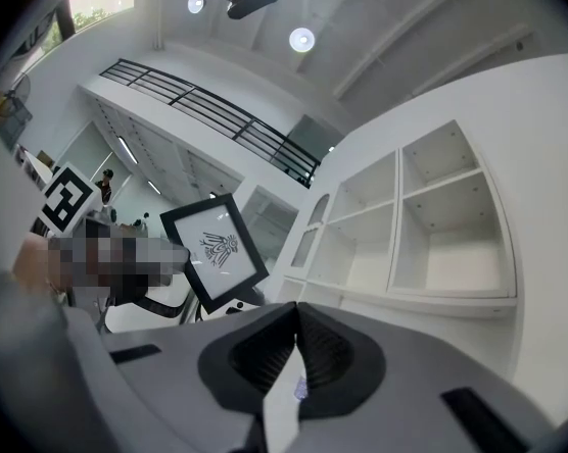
Input: what is distance between the spot at pixel 235,155 and the spot at pixel 352,289
[m] Answer in JSON.
Output: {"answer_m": 2.43}
Input: When you look at this photo, can you tell me which of the two, the spot at pixel 235,155 or the spot at pixel 352,289, is positioned farther away from the camera that took it? Answer in JSON.
Output: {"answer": "spot at pixel 235,155"}
Input: Looking at this photo, what's the depth of the spot at pixel 264,110? [m] Answer in JSON.
Output: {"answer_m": 3.08}
Input: Estimate the depth separation of the spot at pixel 312,117 relative to the spot at pixel 298,274. [m] Answer in JSON.
Output: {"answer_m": 2.60}
Input: Give me the range from the camera to the spot at pixel 270,115. [m] Answer in JSON.
Output: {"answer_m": 3.11}
